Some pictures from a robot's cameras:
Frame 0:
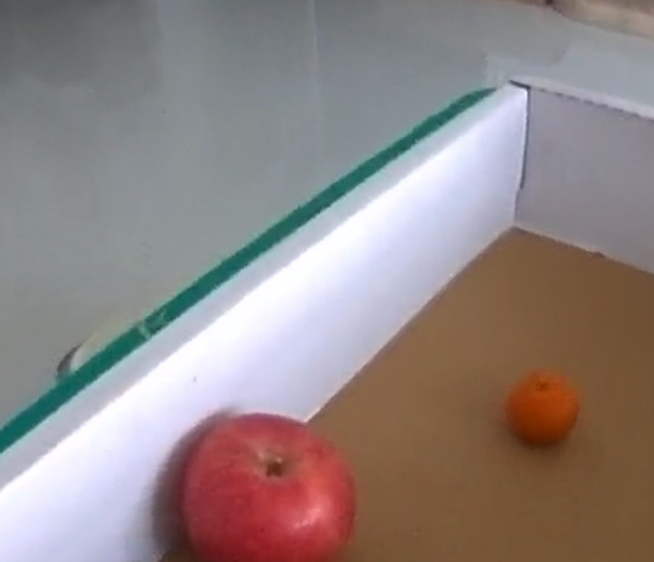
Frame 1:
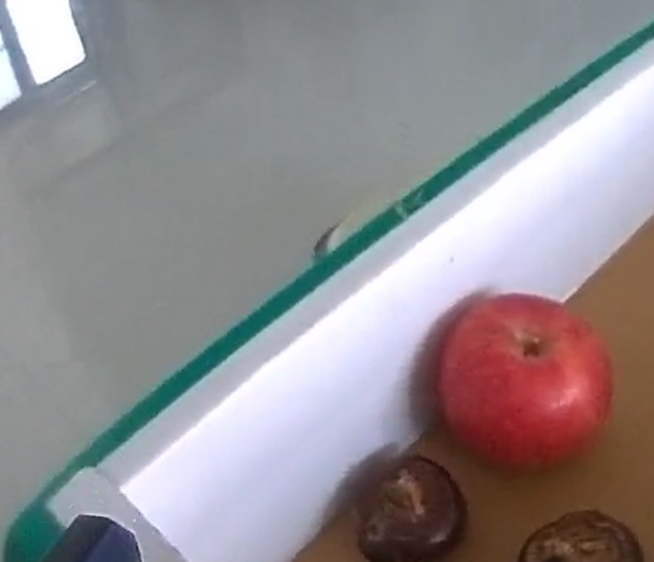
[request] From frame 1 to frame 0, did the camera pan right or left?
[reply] Right
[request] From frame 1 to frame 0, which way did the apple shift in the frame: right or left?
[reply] Left
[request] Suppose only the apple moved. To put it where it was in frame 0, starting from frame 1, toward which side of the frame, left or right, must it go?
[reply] Left
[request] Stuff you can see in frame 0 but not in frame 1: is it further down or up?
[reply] Up
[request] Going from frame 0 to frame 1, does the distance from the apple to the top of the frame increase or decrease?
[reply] Decrease
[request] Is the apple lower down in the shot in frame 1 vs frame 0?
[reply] No
